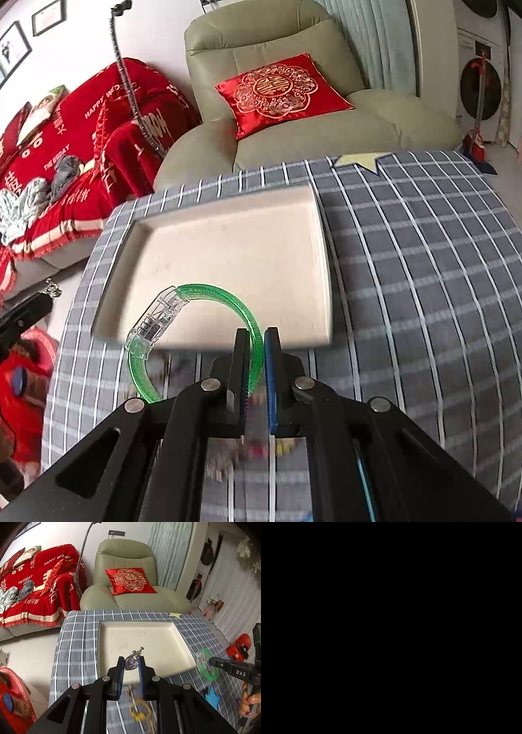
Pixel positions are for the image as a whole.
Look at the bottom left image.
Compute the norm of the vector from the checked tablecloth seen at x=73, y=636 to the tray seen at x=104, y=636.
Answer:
~0.109 m.
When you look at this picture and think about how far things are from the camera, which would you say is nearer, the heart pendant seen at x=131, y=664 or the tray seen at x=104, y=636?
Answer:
The heart pendant.
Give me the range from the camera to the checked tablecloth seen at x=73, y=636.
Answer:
~0.299 m.
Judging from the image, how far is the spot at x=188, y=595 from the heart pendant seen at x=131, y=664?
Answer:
~1.964 m.
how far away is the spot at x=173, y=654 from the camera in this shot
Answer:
~0.318 m.
